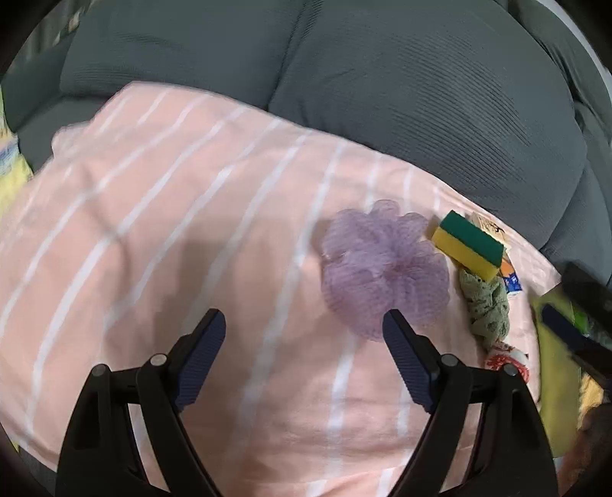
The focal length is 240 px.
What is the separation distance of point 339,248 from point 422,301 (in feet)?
0.25

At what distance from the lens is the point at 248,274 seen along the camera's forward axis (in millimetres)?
168

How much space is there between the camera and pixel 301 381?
0.440 feet

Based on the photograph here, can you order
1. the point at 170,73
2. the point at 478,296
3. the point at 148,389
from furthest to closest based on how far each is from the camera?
the point at 170,73, the point at 478,296, the point at 148,389

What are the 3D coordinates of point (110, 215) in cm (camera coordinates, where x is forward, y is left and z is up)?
(15.5, 17.6, 3.2)

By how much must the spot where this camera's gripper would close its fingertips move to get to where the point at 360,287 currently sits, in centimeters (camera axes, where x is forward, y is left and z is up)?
(3.4, -4.0, 0.8)

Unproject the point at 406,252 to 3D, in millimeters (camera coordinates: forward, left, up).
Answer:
(176, -80, -2)

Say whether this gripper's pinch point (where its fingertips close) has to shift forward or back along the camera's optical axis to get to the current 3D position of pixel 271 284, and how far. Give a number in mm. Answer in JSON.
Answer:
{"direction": "forward", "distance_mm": 38}

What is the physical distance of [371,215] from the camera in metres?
0.18

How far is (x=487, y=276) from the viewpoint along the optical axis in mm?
200

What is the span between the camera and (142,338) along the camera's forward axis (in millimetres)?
120

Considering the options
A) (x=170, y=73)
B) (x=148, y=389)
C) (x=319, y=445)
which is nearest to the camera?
(x=148, y=389)

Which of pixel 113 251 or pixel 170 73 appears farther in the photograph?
pixel 170 73

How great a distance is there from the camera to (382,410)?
0.13 m

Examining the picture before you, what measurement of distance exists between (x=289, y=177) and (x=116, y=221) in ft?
0.59

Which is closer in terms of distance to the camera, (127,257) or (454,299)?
(127,257)

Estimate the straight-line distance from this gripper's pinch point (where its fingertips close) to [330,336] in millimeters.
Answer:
41

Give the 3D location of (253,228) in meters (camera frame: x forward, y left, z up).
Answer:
(0.193, 0.043, 0.019)

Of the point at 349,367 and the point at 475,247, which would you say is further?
the point at 475,247

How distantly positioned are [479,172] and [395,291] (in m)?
0.28

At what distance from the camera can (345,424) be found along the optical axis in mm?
122

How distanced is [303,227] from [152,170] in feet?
0.55

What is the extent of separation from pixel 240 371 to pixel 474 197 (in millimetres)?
405

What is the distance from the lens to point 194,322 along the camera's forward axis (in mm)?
138

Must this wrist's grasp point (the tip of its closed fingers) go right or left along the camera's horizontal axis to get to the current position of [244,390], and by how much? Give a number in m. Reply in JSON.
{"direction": "left", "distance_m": 0.037}

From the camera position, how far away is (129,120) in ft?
0.68
